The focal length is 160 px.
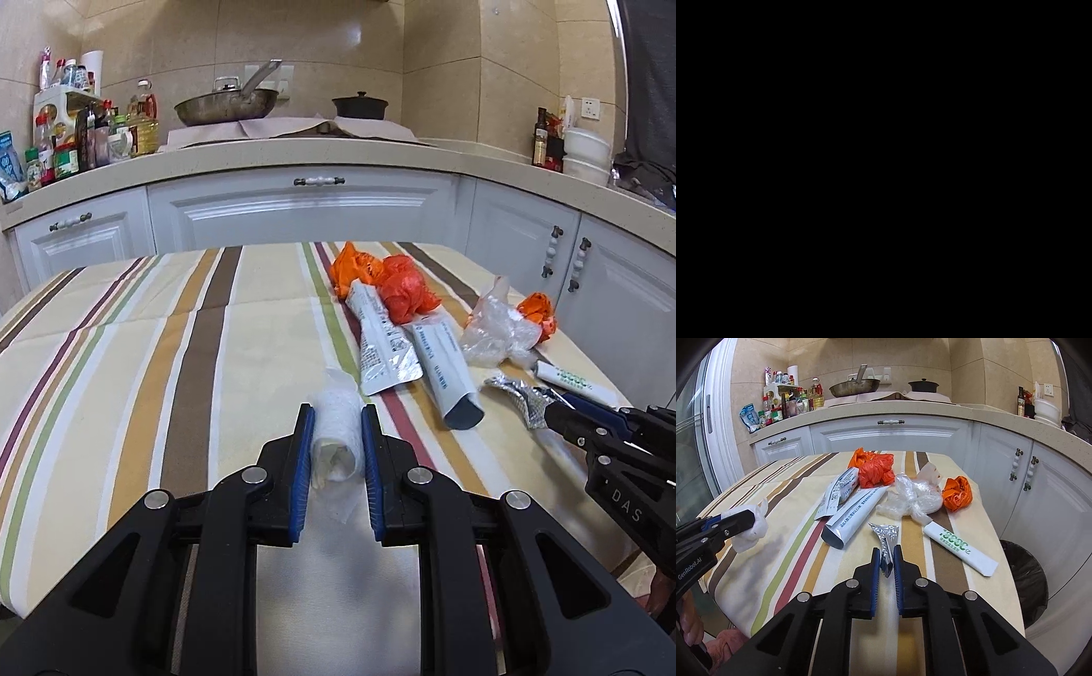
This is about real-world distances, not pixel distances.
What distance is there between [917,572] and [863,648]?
6.8 cm

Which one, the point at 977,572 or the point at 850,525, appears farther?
the point at 850,525

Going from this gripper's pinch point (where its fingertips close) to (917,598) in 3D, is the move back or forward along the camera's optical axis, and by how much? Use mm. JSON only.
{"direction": "back", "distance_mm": 57}

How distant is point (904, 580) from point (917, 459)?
1.184 ft

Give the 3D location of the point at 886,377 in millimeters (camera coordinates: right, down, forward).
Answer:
(3, -971, 838)

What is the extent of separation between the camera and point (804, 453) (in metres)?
0.69

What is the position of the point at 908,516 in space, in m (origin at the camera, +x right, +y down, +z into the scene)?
(0.028, 0.005, 0.200)

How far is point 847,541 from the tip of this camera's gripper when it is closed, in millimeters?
51

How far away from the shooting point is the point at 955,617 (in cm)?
6.4

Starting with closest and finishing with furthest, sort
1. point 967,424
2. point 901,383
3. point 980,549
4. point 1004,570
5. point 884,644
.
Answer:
1. point 884,644
2. point 1004,570
3. point 980,549
4. point 967,424
5. point 901,383

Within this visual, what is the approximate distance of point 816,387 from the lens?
0.72 metres

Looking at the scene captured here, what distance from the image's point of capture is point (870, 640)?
8.6cm

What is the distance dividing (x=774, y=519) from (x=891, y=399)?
0.71m

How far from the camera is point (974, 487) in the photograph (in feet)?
0.88

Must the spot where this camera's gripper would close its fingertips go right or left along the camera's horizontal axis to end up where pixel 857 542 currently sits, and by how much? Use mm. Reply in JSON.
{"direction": "left", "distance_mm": 32}

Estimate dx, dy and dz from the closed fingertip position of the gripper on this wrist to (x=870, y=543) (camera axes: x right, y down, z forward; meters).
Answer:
(-0.018, -0.004, 0.038)

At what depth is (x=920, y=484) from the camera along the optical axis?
0.633 ft

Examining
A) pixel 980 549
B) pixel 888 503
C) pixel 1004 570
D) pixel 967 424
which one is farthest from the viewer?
pixel 967 424

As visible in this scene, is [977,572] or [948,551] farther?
[948,551]

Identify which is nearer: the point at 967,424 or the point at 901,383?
the point at 967,424

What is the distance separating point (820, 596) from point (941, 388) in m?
1.42

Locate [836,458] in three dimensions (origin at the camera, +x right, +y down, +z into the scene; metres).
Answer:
(-0.150, -0.165, 0.446)

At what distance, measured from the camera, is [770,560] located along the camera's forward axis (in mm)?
144

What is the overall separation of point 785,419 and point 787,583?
2.610ft

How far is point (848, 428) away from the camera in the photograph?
643mm

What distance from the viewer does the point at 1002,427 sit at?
40.7 centimetres

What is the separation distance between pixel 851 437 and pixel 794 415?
1.294 ft
